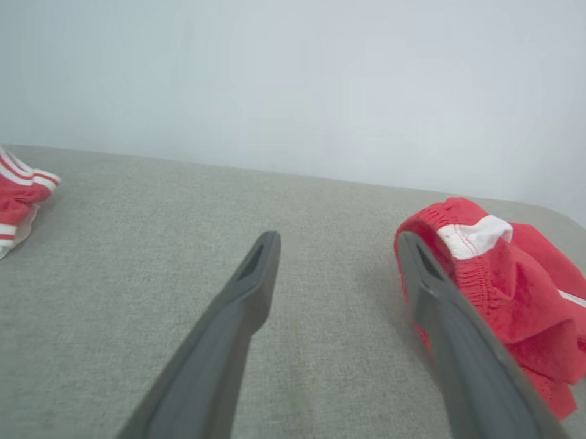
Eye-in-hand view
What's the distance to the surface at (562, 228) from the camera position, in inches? approx. 18.2 inches
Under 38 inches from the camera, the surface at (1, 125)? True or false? true
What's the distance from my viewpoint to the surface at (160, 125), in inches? approx. 21.2 inches
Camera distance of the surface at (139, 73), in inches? approx. 19.3 inches
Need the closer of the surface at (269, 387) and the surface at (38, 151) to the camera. the surface at (269, 387)
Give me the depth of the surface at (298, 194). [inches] approx. 14.4 inches
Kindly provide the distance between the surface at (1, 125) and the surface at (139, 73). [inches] approx. 9.6 inches
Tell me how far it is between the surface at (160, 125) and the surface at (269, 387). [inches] approx. 19.5 inches
